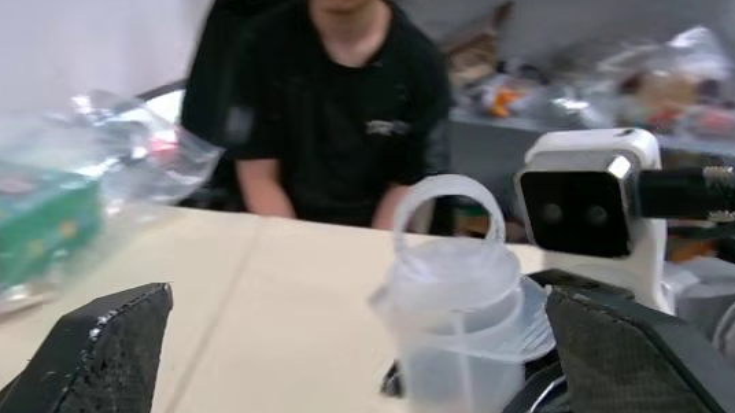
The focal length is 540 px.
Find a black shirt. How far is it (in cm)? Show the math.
Location: (350, 133)
Edge pixels: (231, 107), (447, 120)
Apparent size = sqrt((447 - 231)^2 + (120 - 107)^2) = 216 px
Real size ≈ 37.8 cm
Distance = focal length * real size / apparent size = 540 * 37.8 / 216 = 94.5 cm
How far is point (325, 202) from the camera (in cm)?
99.1
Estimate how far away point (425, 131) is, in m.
0.933
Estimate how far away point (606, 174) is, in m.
0.181
